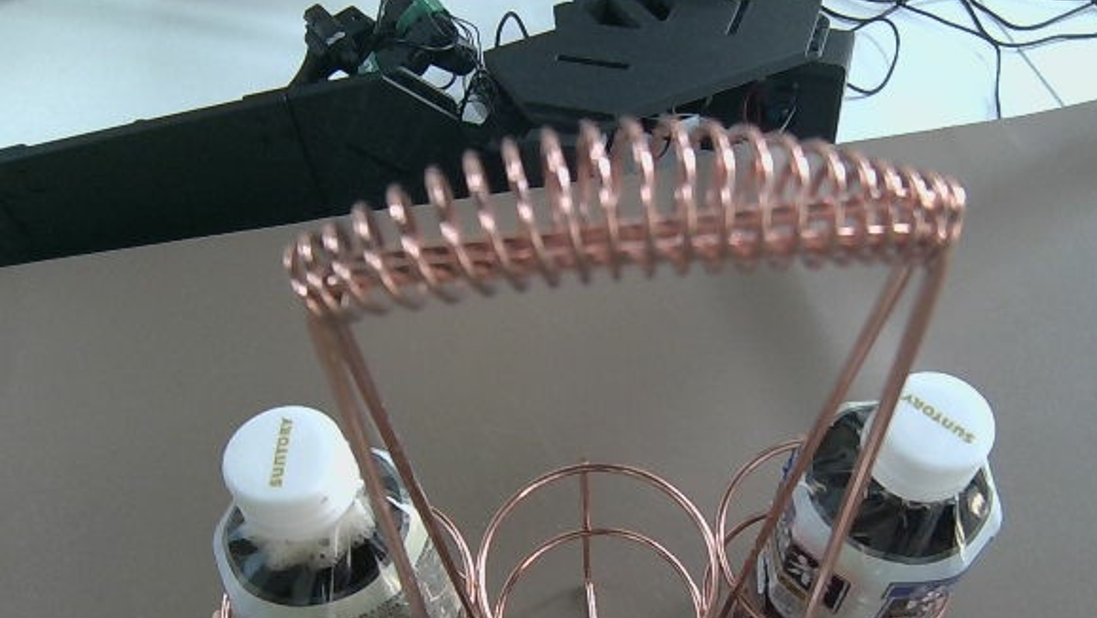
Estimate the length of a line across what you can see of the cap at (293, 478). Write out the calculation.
Actual span: about 3.4 cm
Edges: (261, 413), (321, 534)
Apparent span = sqrt((321 - 261)^2 + (534 - 413)^2) = 135 px
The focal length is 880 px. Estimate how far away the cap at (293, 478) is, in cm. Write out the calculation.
Depth = focal length * actual span / apparent span = 880 * 3.4 / 135 = 22.2 cm
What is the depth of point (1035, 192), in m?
0.582
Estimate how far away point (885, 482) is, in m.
0.235
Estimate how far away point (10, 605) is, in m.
0.422
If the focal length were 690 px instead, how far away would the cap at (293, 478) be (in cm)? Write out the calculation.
Depth = focal length * actual span / apparent span = 690 * 3.4 / 135 = 17.4 cm
